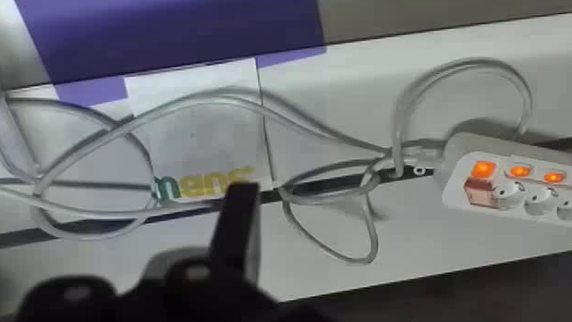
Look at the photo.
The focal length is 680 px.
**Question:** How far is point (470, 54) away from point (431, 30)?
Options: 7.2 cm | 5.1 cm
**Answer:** 5.1 cm

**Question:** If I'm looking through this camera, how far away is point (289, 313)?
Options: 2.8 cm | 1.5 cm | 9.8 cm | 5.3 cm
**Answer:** 9.8 cm

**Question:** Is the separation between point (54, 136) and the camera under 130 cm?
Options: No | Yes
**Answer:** Yes

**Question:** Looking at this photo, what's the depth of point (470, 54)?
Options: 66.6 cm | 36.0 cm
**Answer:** 66.6 cm

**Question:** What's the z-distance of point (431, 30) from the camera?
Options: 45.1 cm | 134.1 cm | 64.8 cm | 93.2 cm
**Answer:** 64.8 cm

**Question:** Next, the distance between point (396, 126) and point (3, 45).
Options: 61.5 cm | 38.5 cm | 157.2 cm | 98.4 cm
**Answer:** 38.5 cm

